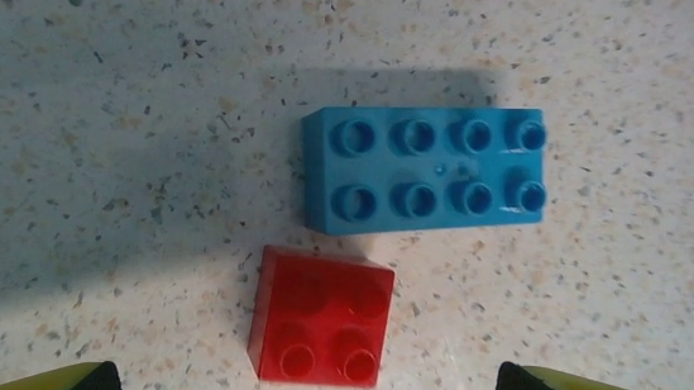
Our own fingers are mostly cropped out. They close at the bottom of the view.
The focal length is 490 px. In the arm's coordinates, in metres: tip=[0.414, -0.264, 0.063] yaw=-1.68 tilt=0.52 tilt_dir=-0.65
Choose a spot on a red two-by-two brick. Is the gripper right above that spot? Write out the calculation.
Red two-by-two brick: at (321, 313)
Spot straight below the gripper: (278, 346)
Offset right in the image ≈ 0.010 m
Offset up in the image ≈ 0.008 m
Image right, in the arm's axes = (cos(yaw), sin(yaw)) = (cos(-1.68), sin(-1.68)) = (-0.109, -0.994)
Image up, in the arm's axes = (-sin(yaw), cos(yaw)) = (0.994, -0.109)
Move = offset right × image right + offset up × image up = 0.010 × (-0.109, -0.994) + 0.008 × (0.994, -0.109) = (0.007, -0.011) m
New position = tip + move = (0.414, -0.264) + (0.007, -0.011) = (0.421, -0.275) m
Length of the move = √(0.007² + (-0.011)²) = 0.013 m
Lined up (within 0.02 m)? 0.013 < 0.02, so yes
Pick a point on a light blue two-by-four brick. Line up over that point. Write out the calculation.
Light blue two-by-four brick: at (422, 170)
Spot straight below the gripper: (278, 346)
Offset right in the image ≈ 0.037 m
Offset up in the image ≈ 0.043 m
Image right, in the arm's axes = (cos(yaw), sin(yaw)) = (cos(-1.68), sin(-1.68)) = (-0.109, -0.994)
Image up, in the arm's axes = (-sin(yaw), cos(yaw)) = (0.994, -0.109)
Move = offset right × image right + offset up × image up = 0.037 × (-0.109, -0.994) + 0.043 × (0.994, -0.109) = (0.039, -0.041) m
New position = tip + move = (0.414, -0.264) + (0.039, -0.041) = (0.453, -0.305) m
Length of the move = √(0.039² + (-0.041)²) = 0.057 m
Lined up already (within 0.02 m)? 0.057 ≥ 0.02, so no
